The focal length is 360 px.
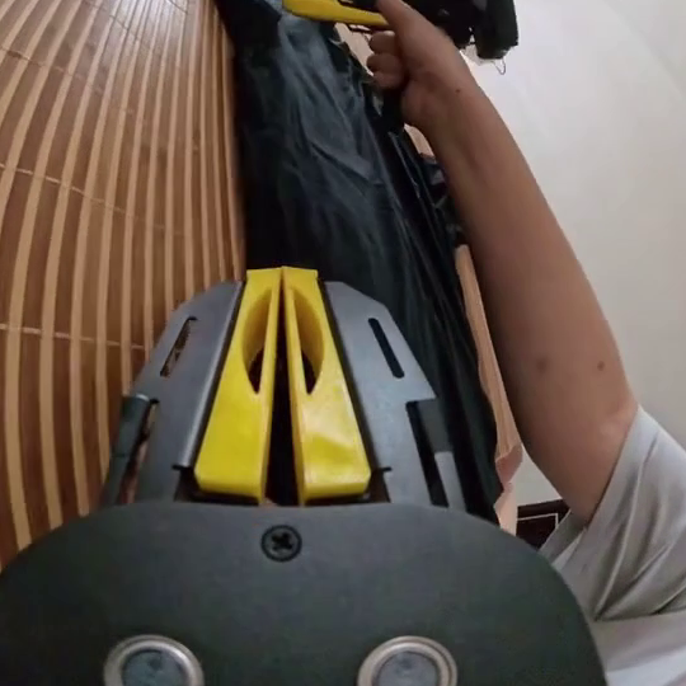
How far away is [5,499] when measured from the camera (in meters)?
0.083

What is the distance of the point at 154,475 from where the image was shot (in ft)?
0.202

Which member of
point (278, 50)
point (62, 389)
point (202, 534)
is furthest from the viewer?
point (278, 50)

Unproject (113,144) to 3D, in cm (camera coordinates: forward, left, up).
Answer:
(14.0, 11.9, 10.1)

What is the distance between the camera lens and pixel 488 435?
0.647 m

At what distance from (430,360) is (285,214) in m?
0.302

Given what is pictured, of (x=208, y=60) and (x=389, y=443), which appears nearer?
(x=389, y=443)

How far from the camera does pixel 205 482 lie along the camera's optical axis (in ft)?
0.214

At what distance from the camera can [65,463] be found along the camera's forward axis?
0.108 meters

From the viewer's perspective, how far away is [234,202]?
226 mm

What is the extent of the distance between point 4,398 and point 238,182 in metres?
0.206

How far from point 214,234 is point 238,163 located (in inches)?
2.86

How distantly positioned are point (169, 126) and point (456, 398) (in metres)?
0.509

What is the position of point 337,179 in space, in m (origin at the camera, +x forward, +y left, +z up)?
(0.334, 0.002, 0.162)

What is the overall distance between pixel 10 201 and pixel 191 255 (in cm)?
10.4

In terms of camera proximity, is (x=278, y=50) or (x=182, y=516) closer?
(x=182, y=516)

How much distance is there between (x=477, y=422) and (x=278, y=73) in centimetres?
57.8

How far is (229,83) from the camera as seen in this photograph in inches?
9.30

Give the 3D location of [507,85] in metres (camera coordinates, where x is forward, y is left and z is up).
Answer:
(2.708, -1.721, 2.338)

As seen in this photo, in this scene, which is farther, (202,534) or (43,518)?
(43,518)

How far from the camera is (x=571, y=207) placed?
2609 millimetres

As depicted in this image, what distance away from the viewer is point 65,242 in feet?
0.381

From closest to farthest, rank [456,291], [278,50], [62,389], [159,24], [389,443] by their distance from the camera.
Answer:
[389,443], [62,389], [159,24], [278,50], [456,291]
